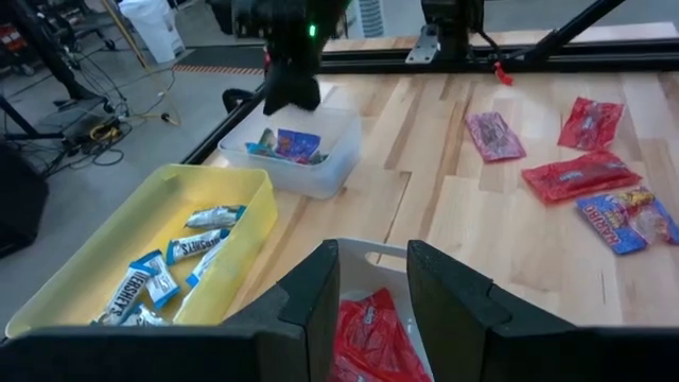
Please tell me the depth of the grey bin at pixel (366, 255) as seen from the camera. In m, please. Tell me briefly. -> 0.32 m, roughly.
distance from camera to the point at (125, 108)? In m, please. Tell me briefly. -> It's roughly 2.97 m from the lens.
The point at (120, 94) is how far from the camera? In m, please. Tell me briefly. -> The camera is 3.18 m from the point at (120, 94).
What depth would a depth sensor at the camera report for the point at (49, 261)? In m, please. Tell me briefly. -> Looks like 1.79 m.
